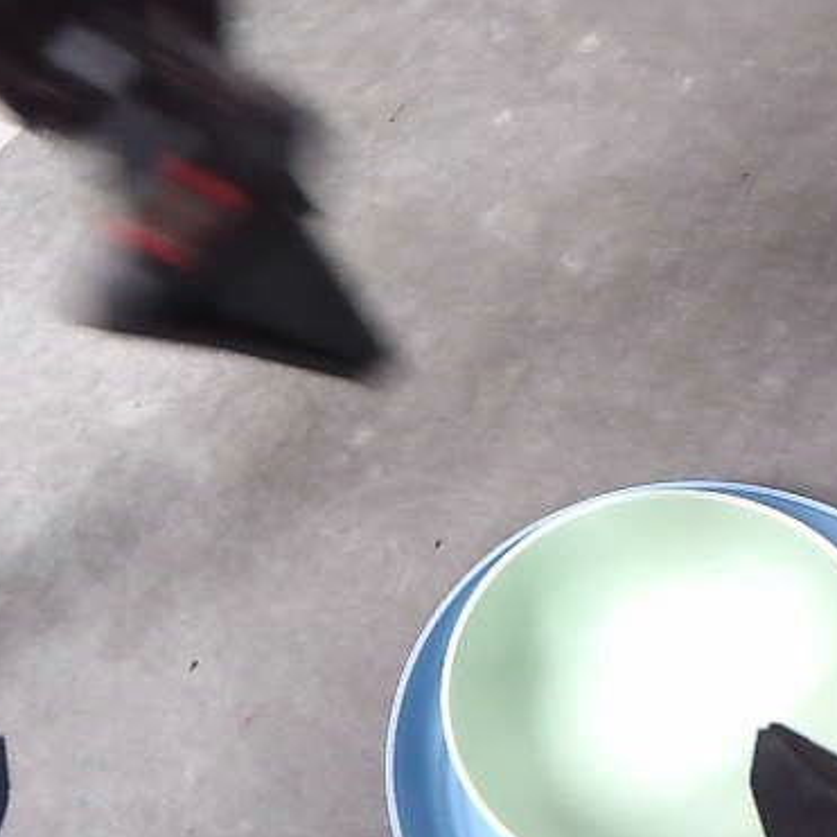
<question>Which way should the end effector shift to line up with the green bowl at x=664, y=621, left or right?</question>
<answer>right</answer>
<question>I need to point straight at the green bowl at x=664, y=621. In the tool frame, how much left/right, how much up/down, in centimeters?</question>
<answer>10.4 cm right / 10.0 cm down</answer>
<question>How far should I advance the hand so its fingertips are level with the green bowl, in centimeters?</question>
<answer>approx. 23.0 cm</answer>
